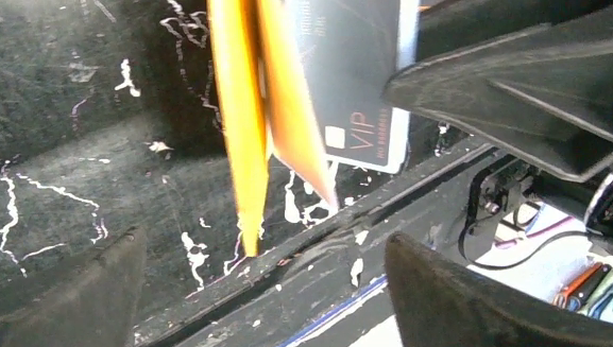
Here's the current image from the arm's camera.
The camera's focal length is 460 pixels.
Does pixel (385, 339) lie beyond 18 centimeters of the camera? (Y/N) Y.
